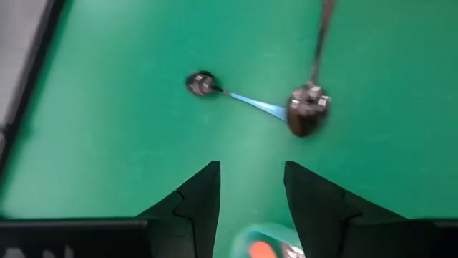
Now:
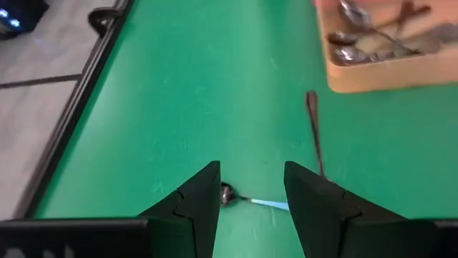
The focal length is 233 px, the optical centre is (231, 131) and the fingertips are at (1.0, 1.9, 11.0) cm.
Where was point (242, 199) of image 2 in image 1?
[221, 91]
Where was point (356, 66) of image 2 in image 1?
out of view
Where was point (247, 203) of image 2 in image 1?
[228, 97]
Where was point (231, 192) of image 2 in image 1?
[214, 83]
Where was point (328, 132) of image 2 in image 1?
[337, 32]
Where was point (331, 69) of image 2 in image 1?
out of view
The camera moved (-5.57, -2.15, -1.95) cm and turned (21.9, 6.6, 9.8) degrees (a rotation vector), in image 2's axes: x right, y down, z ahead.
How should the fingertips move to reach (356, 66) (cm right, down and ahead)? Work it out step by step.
In image 1: out of view, so can't triangulate
Depth by eye ≈ 28.2 cm
Right of the camera ≈ 15.4 cm
Down from the camera ≈ -7.9 cm
From the fingertips = (right, down, depth) - fingertips = (15.4, -7.9, 28.2) - (1.0, 1.9, 11.0) = (14.4, -9.8, 17.2) cm
Would closing now pinch that exact spot? no
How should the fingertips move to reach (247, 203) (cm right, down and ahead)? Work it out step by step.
In image 1: (228, 97)
Lens distortion: small
Corrected for the turn = (228, 97) rotated by (-21.9, -6.6, -9.8) degrees = (202, 191)
Disparity in x = 202 - 247 = -45 px
Pixels from centre = 202 - 231 = -29 px
Depth = (focal length · move right - pixels from centre · move ahead) / disparity = (233 · (-5.57) - (-29) · (-1.95)) / (-45) = (-1297.81 - 56.55) / (-45) = -1354.36 / (-45) = 30.1 cm
Right of the camera ≈ 2.2 cm
Down from the camera ≈ 9.5 cm
From the fingertips = (right, down, depth) - fingertips = (2.2, 9.5, 30.1) - (1.0, 1.9, 11.0) = (1.2, 7.6, 19.1) cm
Would closing now pinch that exact spot? no
